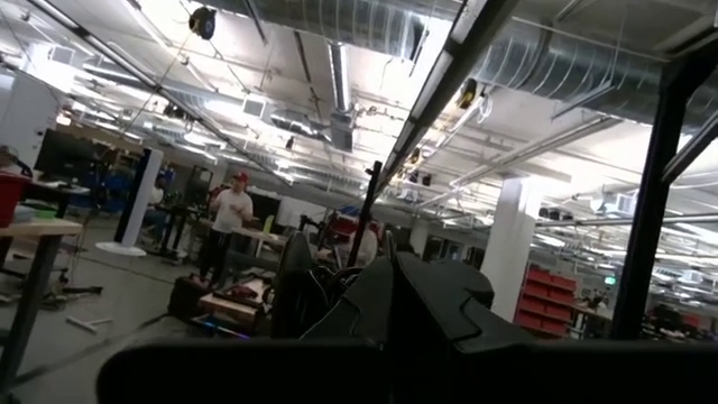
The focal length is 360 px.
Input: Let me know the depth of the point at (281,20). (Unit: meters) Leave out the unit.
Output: 2.63
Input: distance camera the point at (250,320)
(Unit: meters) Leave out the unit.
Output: 2.07
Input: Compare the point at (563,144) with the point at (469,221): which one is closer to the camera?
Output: point at (563,144)
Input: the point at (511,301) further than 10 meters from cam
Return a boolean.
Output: false
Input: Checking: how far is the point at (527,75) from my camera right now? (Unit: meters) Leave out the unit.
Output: 2.54
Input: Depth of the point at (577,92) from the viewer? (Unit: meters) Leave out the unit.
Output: 2.55
